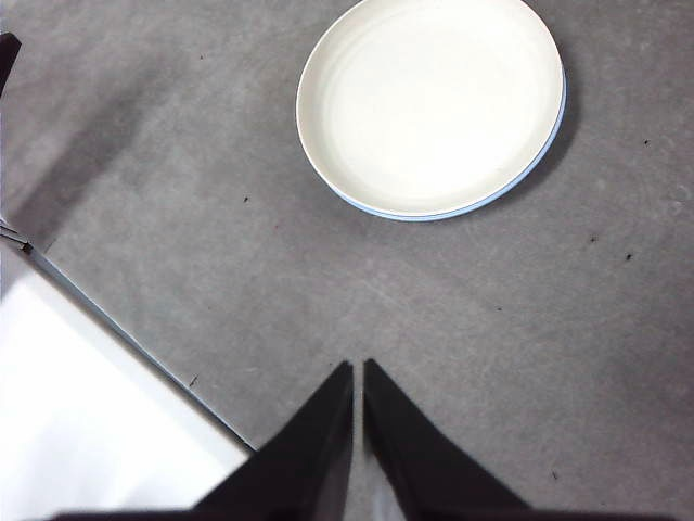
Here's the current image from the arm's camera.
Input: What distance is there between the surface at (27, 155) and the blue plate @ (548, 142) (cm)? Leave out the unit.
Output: 52.3
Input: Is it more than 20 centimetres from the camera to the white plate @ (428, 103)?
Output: Yes
